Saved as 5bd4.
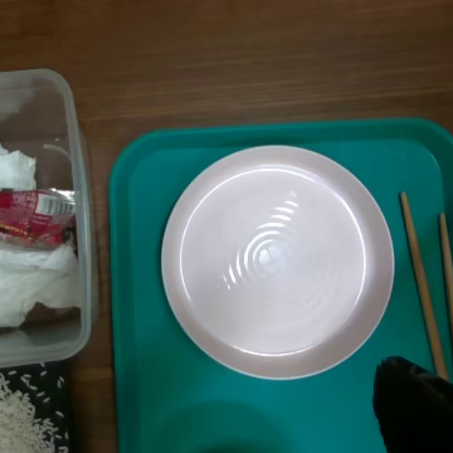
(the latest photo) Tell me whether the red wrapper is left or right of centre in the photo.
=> left
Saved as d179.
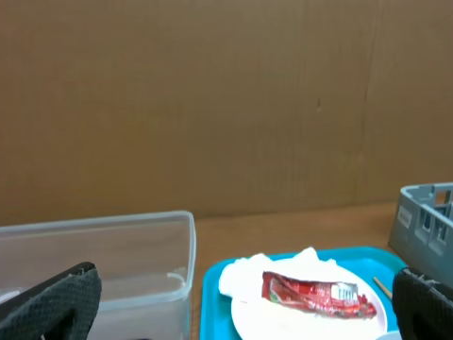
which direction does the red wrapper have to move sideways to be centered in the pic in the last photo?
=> left
